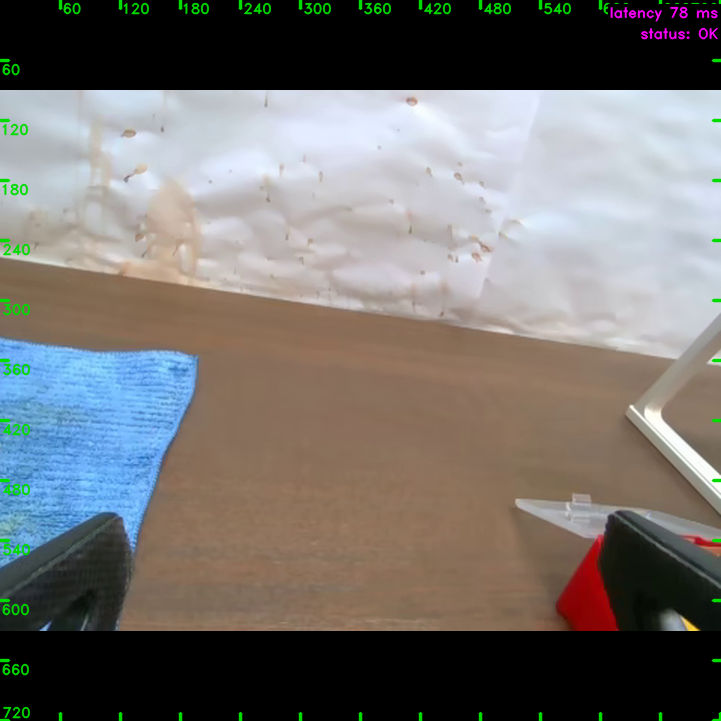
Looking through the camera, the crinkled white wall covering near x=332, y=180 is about 56 centimetres away.
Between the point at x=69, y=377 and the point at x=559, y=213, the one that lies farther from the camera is the point at x=559, y=213.
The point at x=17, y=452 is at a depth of 31 centimetres.
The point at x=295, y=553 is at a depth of 29 centimetres.
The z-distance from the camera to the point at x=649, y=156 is 60 centimetres.
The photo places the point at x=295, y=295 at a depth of 62 centimetres.
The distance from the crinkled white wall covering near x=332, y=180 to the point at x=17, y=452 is 41 centimetres.
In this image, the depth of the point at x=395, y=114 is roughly 54 centimetres.
